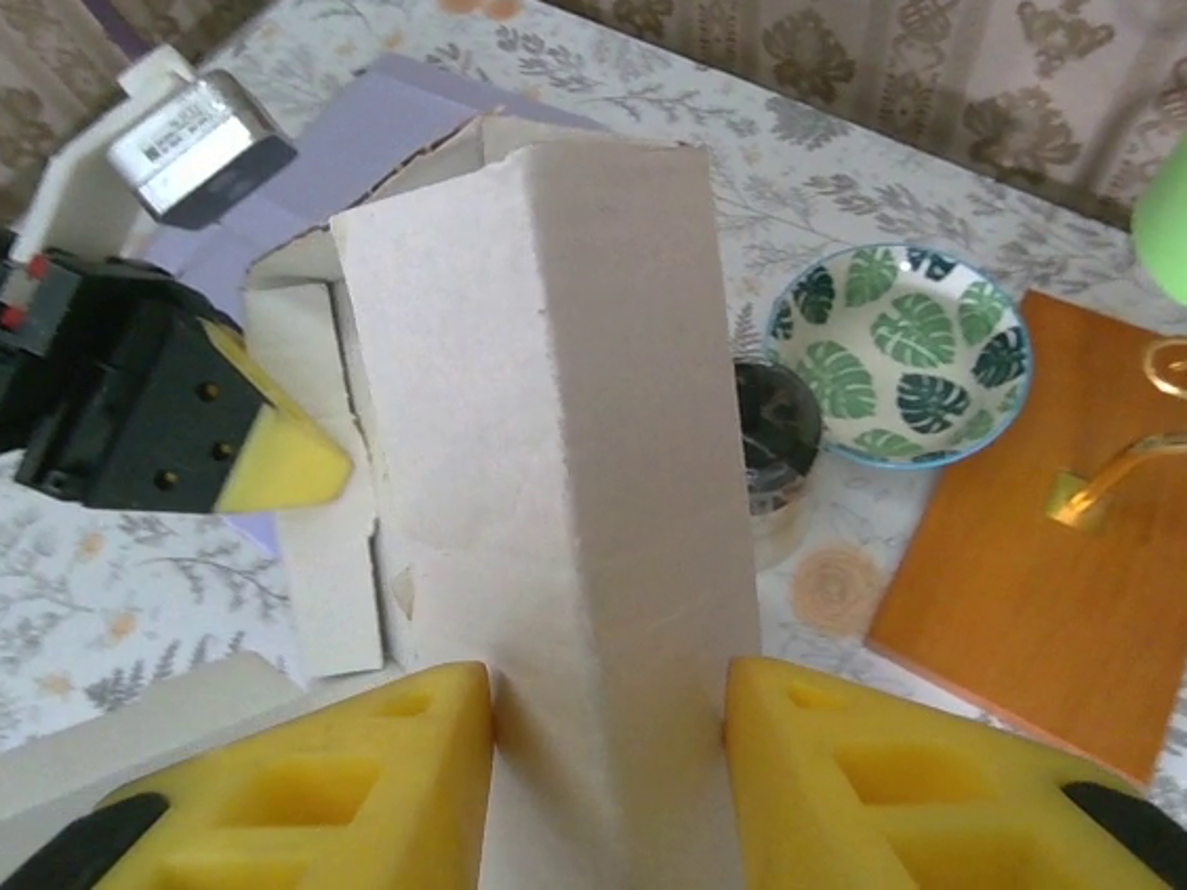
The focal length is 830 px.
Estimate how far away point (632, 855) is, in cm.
8.7
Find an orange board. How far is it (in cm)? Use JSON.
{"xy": [1044, 554], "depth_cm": 37.5}
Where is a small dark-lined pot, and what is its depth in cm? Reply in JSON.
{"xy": [777, 432], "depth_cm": 32.2}
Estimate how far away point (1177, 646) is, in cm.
34.8
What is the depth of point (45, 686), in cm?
44.1
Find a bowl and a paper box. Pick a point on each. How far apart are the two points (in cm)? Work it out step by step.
Bowl: at (897, 354), depth ~ 43.9 cm
Paper box: at (550, 386), depth ~ 8.0 cm
Gap in the image plane ~ 16.6 cm
Depth gap = 43.9 - 8.0 = 35.9 cm
Total distance = sqrt(gap in the image plane**2 + depth gap**2) = sqrt(16.6**2 + 35.9**2) = 39.6 cm
